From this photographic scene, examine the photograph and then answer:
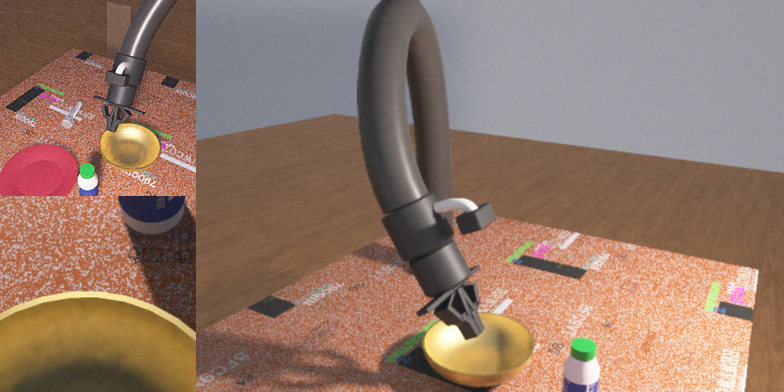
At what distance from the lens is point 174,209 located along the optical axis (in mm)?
225

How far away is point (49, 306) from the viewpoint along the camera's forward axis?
199 mm

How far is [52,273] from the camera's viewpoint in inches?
9.73

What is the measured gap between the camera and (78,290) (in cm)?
24.1

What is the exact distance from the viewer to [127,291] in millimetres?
236
